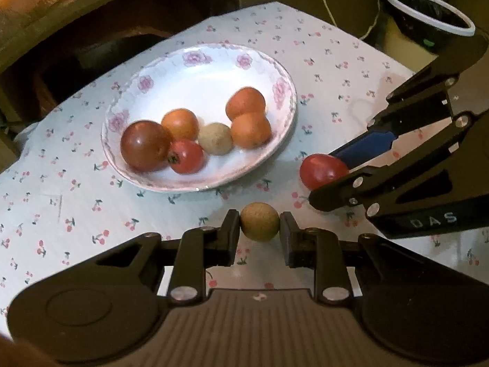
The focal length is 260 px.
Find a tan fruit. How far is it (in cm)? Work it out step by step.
Location: (260, 222)
Edges: (259, 202), (259, 241)
Apparent span = 241 - 202 = 39 px
Physical span ≈ 2.3 cm
Depth = focal length · physical span / apparent span = 260 · 2.3 / 39 = 15.3 cm
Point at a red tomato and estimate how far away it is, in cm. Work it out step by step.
Location: (319, 170)
Edges: (300, 177), (340, 160)
Apparent span = √((340 - 300)² + (177 - 160)²) = 43 px
Physical span ≈ 3.0 cm
Depth = focal length · physical span / apparent span = 260 · 3.0 / 43 = 18.1 cm
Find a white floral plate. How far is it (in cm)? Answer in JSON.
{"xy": [200, 77], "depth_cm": 27.6}
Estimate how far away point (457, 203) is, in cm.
6.8
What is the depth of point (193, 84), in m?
0.271
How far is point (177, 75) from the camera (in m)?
0.275
